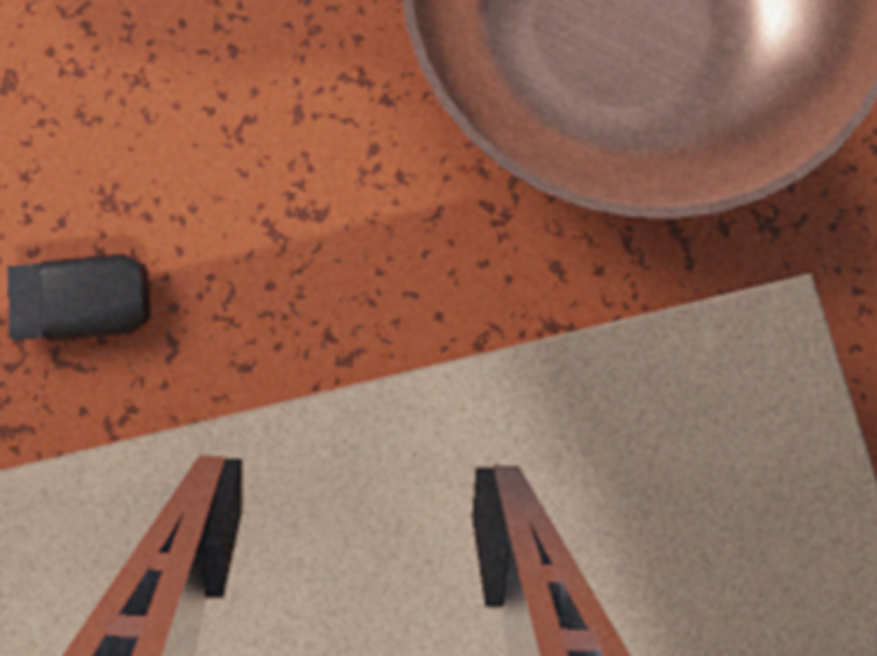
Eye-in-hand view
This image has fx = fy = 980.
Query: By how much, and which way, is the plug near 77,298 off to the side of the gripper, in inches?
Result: left: 3.7 in
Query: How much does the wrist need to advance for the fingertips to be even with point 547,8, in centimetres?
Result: 22.4 cm
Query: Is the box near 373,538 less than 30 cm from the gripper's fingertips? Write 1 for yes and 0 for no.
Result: 1
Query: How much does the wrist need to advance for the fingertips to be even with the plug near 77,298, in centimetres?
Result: 17.0 cm
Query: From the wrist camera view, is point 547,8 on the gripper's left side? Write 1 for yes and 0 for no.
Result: 0
